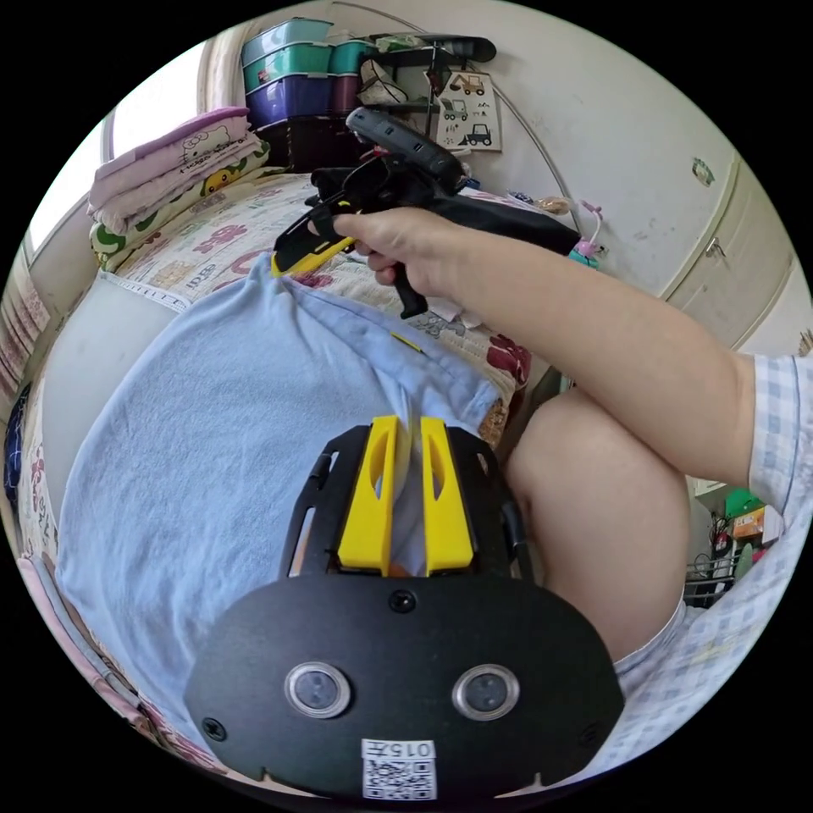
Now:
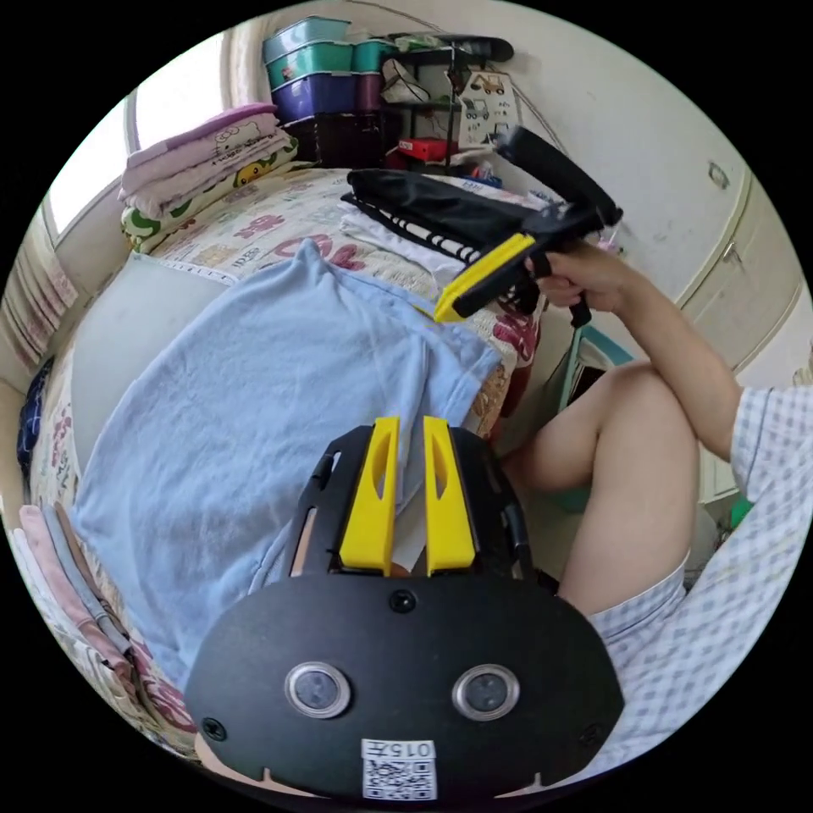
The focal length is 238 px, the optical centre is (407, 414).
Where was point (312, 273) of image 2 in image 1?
[266, 294]
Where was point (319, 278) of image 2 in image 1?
[275, 299]
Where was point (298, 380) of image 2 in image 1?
[248, 444]
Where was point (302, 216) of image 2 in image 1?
[266, 224]
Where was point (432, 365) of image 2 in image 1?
[416, 415]
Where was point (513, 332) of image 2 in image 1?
[510, 355]
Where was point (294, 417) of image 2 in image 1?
[246, 495]
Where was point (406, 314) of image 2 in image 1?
[381, 344]
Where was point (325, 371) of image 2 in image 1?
[280, 430]
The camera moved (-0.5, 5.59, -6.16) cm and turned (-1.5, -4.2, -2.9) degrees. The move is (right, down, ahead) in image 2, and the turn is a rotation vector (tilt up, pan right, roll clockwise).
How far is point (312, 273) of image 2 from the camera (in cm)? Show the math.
In image 1: (266, 294)
Lens distortion: too large to triangulate
Estimated depth ≈ 34.5 cm
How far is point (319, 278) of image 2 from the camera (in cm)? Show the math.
In image 1: (275, 299)
Lens distortion: too large to triangulate
Estimated depth ≈ 34.3 cm
